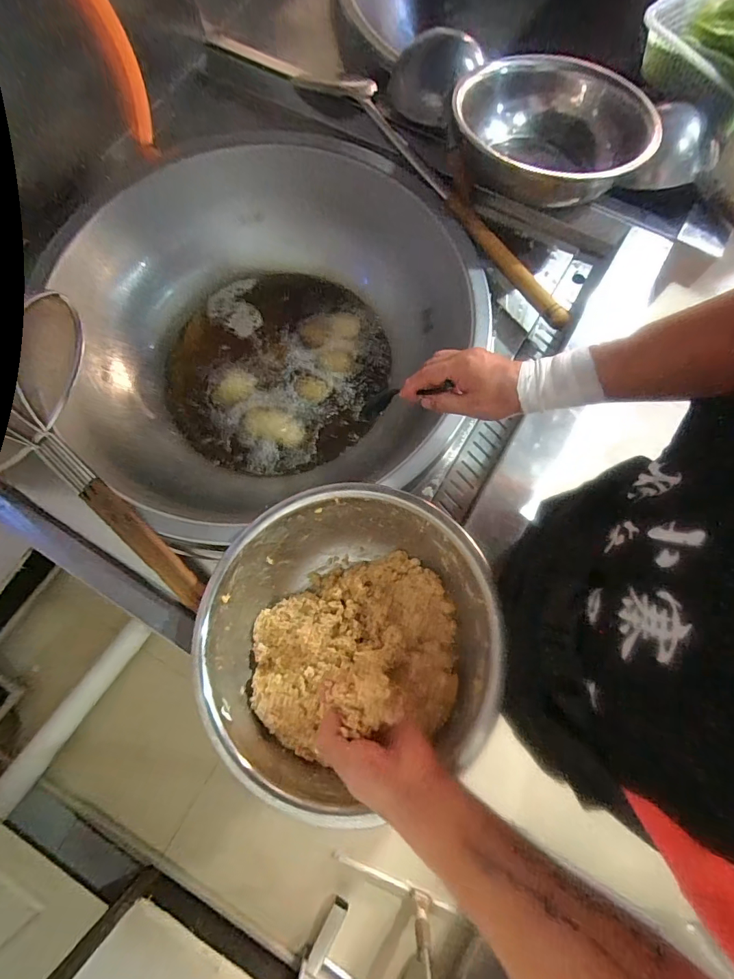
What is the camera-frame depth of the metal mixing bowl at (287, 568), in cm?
57.0
